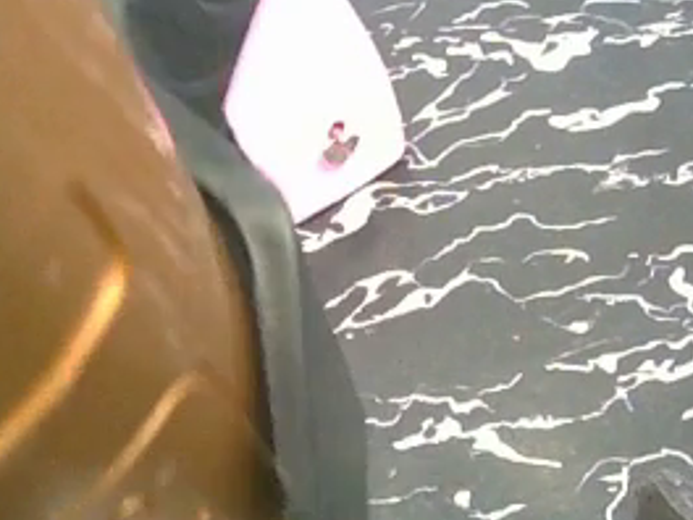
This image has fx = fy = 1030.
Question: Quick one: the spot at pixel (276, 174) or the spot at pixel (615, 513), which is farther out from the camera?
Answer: the spot at pixel (276, 174)

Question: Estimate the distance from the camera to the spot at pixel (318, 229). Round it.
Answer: 0.48m

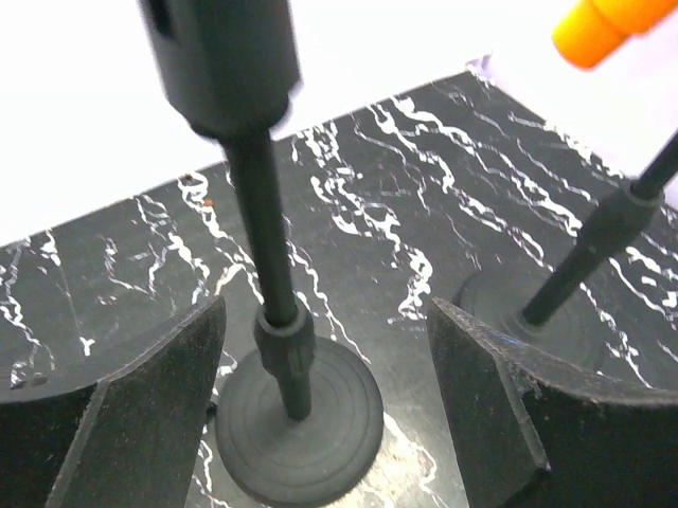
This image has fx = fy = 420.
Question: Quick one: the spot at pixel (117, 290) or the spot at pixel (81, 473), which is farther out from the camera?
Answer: the spot at pixel (117, 290)

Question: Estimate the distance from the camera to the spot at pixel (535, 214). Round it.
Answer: 0.38m

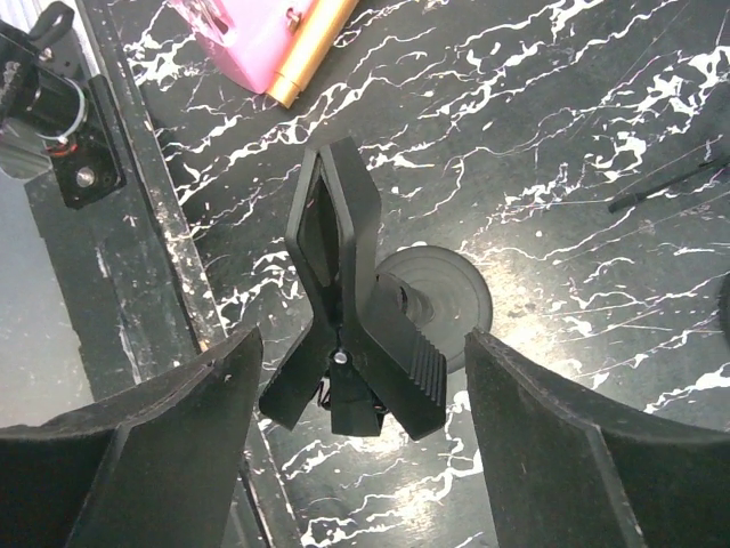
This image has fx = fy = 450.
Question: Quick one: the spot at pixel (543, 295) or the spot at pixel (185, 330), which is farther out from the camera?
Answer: the spot at pixel (185, 330)

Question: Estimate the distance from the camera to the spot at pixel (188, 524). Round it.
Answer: 0.09m

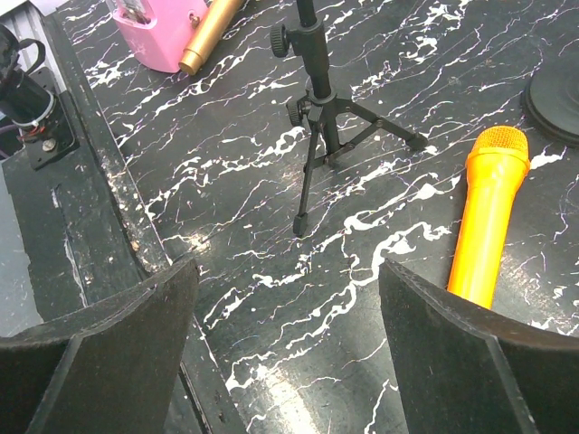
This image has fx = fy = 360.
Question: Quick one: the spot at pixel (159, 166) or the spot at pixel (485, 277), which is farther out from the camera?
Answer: the spot at pixel (159, 166)

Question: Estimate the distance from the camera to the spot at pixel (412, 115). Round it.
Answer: 0.38m

